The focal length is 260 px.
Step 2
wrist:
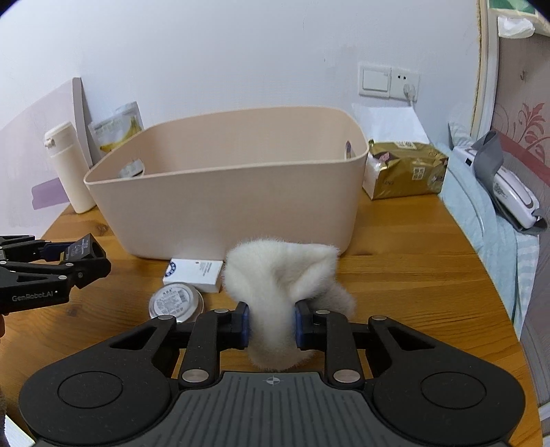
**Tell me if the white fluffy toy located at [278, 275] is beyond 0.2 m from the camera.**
No

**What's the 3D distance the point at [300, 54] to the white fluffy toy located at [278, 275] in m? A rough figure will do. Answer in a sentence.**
The point at [300, 54] and the white fluffy toy located at [278, 275] are 0.60 m apart.

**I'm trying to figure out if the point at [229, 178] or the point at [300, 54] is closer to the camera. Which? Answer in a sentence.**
Of the point at [229, 178] and the point at [300, 54], nearest the camera position is the point at [229, 178].

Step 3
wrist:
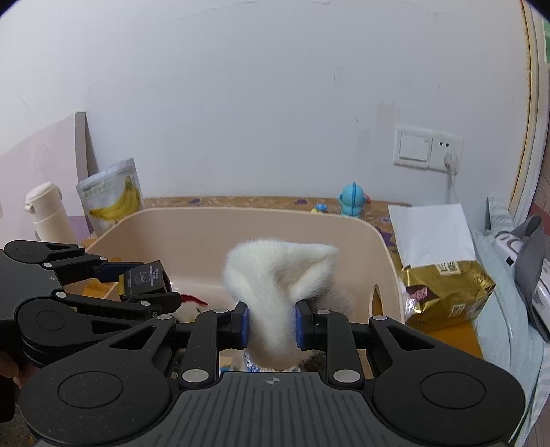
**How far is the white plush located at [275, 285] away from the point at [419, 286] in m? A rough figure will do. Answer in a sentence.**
Going straight from the white plush located at [275, 285] to the point at [419, 286] covers 0.19 m.

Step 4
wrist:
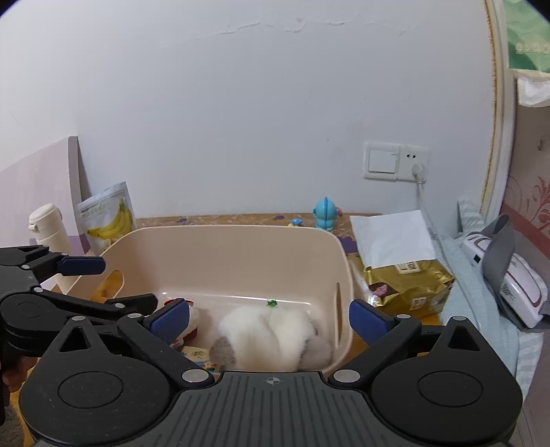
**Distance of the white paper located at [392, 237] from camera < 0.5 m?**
Yes

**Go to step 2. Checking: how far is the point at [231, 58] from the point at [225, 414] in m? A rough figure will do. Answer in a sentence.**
The distance separating the point at [231, 58] and the point at [225, 414] is roughly 0.67 m.

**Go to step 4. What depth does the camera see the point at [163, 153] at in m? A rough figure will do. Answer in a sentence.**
The range from the camera to the point at [163, 153] is 0.57 m.

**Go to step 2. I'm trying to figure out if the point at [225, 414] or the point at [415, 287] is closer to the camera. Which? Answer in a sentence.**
In the depth comparison of the point at [225, 414] and the point at [415, 287], the closer one is the point at [225, 414].

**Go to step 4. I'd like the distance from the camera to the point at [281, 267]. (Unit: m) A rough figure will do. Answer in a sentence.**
The point at [281, 267] is at a depth of 0.34 m.

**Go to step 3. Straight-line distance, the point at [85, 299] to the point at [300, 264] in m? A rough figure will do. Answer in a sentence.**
The direct distance between the point at [85, 299] and the point at [300, 264] works out to 0.13 m.

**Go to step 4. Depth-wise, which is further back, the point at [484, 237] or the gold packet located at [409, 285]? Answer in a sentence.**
Of the two, the point at [484, 237] and the gold packet located at [409, 285], the farther is the point at [484, 237].

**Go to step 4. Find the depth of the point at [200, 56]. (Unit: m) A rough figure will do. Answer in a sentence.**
The point at [200, 56] lies at roughly 0.45 m from the camera.

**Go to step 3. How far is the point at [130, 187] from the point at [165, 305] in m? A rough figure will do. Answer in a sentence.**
In the real scene, the point at [130, 187] and the point at [165, 305] are separated by 0.34 m, point to point.

